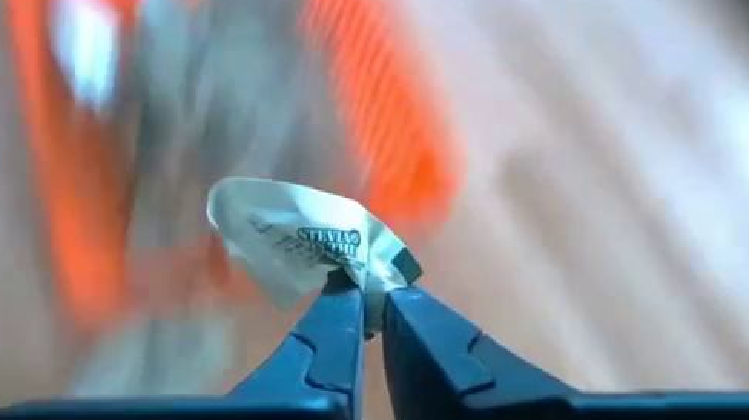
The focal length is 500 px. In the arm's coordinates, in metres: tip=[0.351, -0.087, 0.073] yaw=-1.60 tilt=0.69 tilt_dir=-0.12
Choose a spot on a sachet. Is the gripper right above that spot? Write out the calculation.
Sachet: at (298, 249)
Where the gripper would land: (342, 323)
Offset right in the picture ≈ -0.017 m
Offset up in the picture ≈ 0.007 m
Picture right, in the arm's axes = (cos(yaw), sin(yaw)) = (cos(-1.60), sin(-1.60)) = (-0.029, -1.000)
Picture up, in the arm's axes = (-sin(yaw), cos(yaw)) = (1.000, -0.029)
Move = offset right × picture right + offset up × picture up = -0.017 × (-0.029, -1.000) + 0.007 × (1.000, -0.029) = (0.007, 0.017) m
Goal = tip + move = (0.351, -0.087) + (0.007, 0.017) = (0.358, -0.070) m
Length of the move = √(0.007² + 0.017²) = 0.018 m
Lined up (within 0.02 m)? 0.018 < 0.02, so yes
